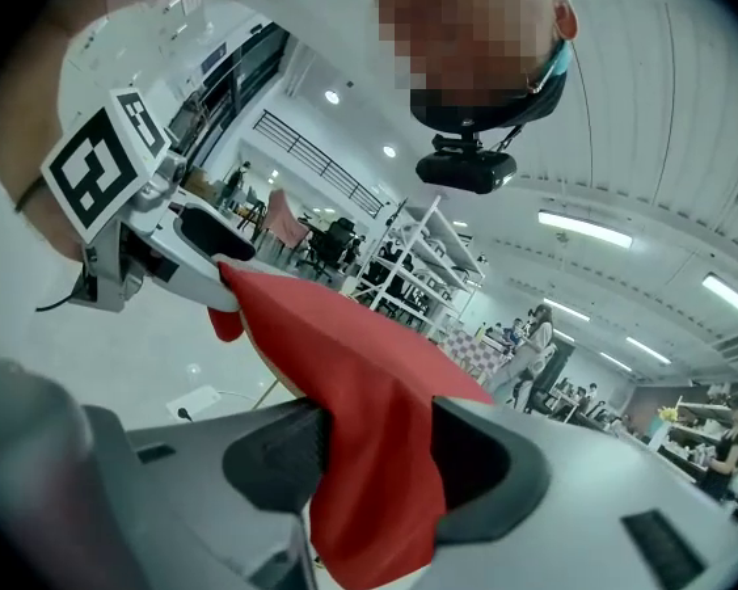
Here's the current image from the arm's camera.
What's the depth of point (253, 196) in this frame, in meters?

3.10

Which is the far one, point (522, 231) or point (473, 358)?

point (522, 231)

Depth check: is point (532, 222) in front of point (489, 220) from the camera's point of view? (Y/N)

Y

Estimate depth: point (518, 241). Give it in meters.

3.42

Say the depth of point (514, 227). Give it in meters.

3.12

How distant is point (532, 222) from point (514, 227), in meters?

0.49

